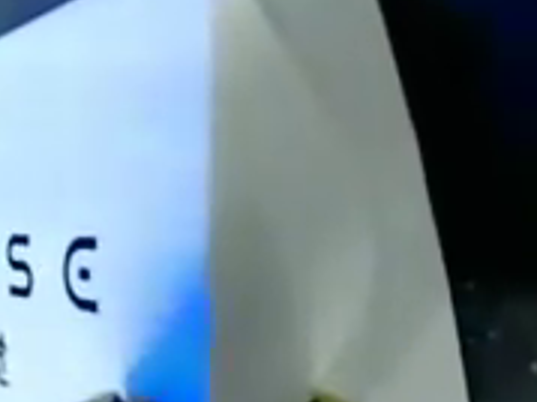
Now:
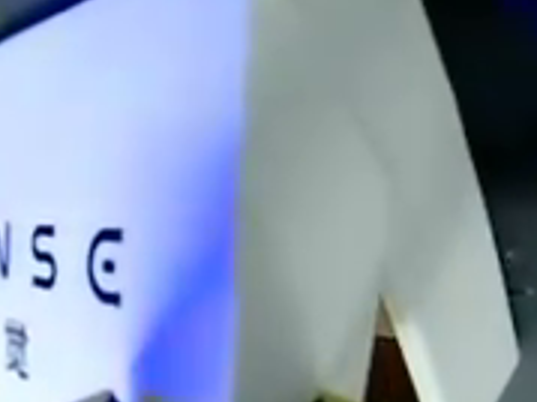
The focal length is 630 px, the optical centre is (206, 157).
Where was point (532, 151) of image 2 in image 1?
[493, 176]
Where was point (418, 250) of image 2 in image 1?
[362, 260]
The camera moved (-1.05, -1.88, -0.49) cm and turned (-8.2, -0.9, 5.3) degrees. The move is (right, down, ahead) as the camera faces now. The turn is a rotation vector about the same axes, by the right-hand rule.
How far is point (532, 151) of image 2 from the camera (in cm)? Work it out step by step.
Match in image 1: (493, 176)
Lens distortion: too large to triangulate
Depth by eye ≈ 13.2 cm
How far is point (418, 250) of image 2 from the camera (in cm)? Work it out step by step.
Match in image 1: (362, 260)
Lens distortion: too large to triangulate
Depth by eye ≈ 12.2 cm
